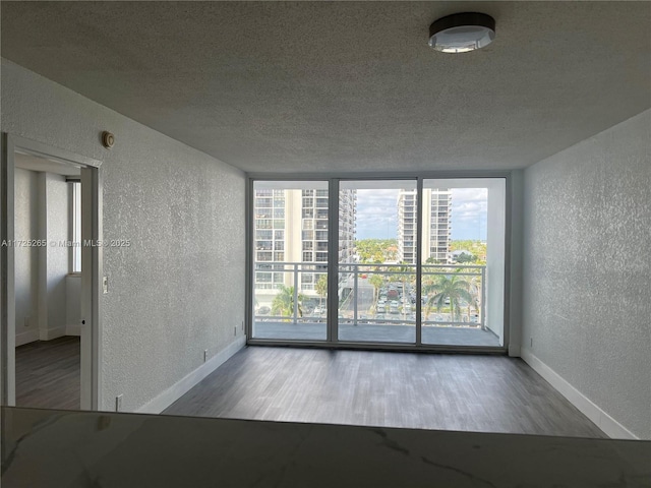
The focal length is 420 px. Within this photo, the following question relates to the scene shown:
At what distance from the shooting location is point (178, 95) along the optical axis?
98.7 inches

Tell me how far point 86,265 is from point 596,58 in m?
3.04

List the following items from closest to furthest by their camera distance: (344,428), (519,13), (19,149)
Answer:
1. (344,428)
2. (519,13)
3. (19,149)

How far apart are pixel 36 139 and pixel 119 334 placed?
1391mm

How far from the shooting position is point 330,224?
5.80 meters

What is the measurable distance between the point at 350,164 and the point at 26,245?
4385 mm

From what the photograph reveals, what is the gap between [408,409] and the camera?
3.54m

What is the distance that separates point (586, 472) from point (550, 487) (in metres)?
0.07

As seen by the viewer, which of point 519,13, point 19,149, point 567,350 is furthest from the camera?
point 567,350

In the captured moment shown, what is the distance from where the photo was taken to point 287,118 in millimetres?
3031

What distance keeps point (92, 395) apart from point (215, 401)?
122 cm

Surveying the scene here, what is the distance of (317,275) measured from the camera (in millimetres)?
5930

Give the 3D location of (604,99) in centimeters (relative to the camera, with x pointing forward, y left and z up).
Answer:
(252, -166, 86)

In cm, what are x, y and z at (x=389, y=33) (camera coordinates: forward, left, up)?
(170, -26, 85)

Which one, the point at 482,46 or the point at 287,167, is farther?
the point at 287,167

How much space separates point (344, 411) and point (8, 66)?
123 inches

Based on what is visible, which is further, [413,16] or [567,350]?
[567,350]

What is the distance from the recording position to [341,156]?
4484mm

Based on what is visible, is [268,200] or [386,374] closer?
[386,374]

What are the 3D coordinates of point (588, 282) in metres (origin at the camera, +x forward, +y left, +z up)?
(3.46, -2.16, -0.31)

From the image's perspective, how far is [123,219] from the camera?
2.97 meters

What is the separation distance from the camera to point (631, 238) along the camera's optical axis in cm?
285

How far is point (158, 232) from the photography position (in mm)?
3422
